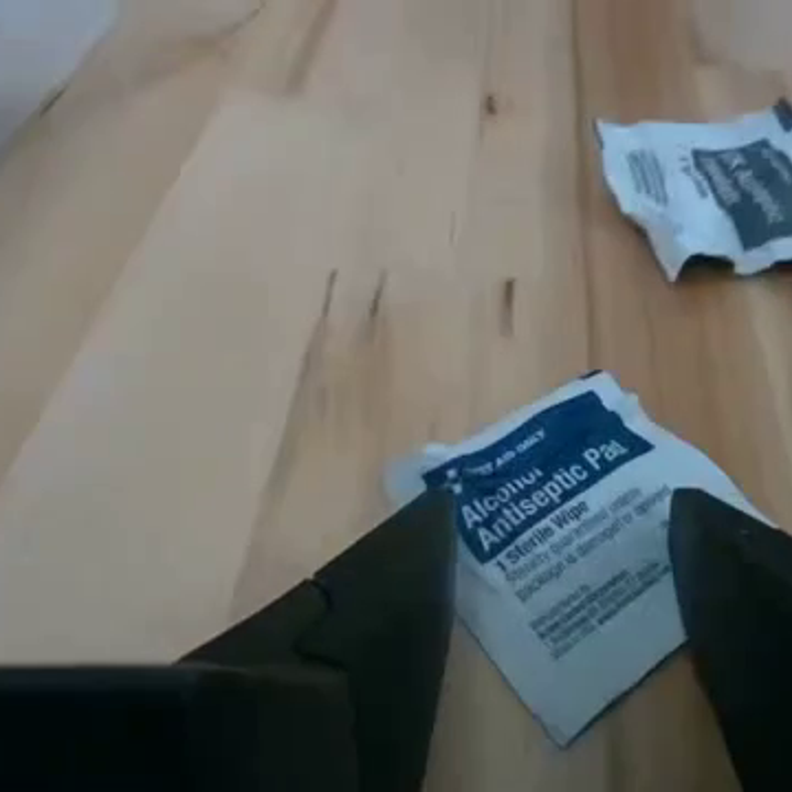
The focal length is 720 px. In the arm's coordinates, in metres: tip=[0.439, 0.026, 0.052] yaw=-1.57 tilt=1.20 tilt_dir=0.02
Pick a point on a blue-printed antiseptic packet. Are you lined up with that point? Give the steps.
Blue-printed antiseptic packet: at (551, 540)
Where the gripper would land if lowered vertically: (567, 541)
Offset right in the picture ≈ -0.003 m
Offset up in the picture ≈ 0.000 m
Picture right, in the arm's axes = (cos(yaw), sin(yaw)) = (cos(-1.57), sin(-1.57)) = (0.001, -1.000)
Picture up, in the arm's axes = (-sin(yaw), cos(yaw)) = (1.000, 0.001)
Move = offset right × picture right + offset up × picture up = -0.003 × (0.001, -1.000) + 0.000 × (1.000, 0.001) = (0.000, 0.003) m
Goal = tip + move = (0.439, 0.026) + (0.000, 0.003) = (0.439, 0.029) m
Length of the move = √(0.000² + 0.003²) = 0.003 m
Lined up (within 0.02 m)? 0.003 < 0.02, so yes
